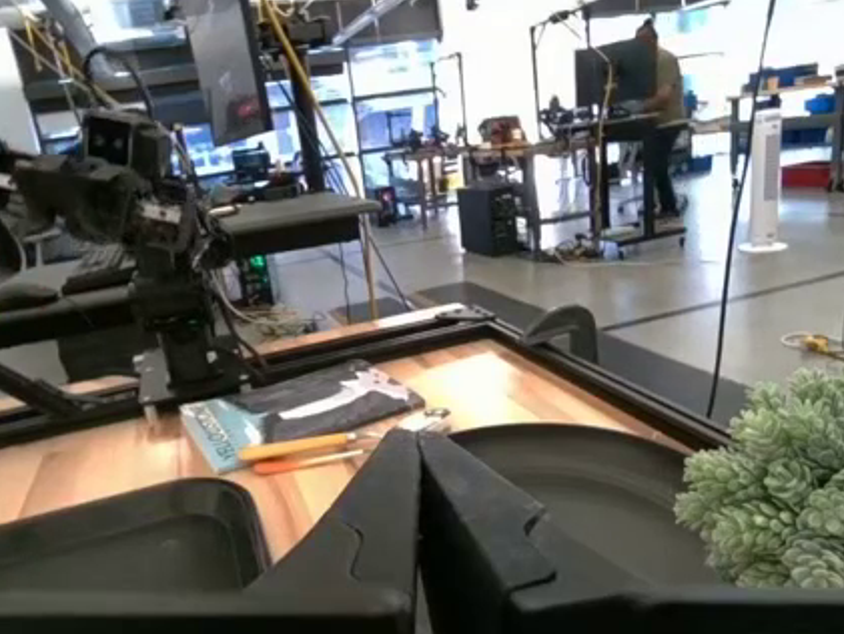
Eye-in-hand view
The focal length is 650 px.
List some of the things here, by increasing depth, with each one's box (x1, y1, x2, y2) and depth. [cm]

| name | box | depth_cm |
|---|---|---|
| black tray | [451, 423, 718, 586] | 45.4 |
| orange handled tool | [239, 433, 359, 463] | 58.3 |
| computer monitor | [575, 40, 658, 108] | 445.9 |
| white tower fan | [740, 110, 788, 253] | 450.5 |
| black computer tower | [457, 183, 525, 257] | 521.9 |
| red plastic bin | [782, 161, 830, 189] | 568.5 |

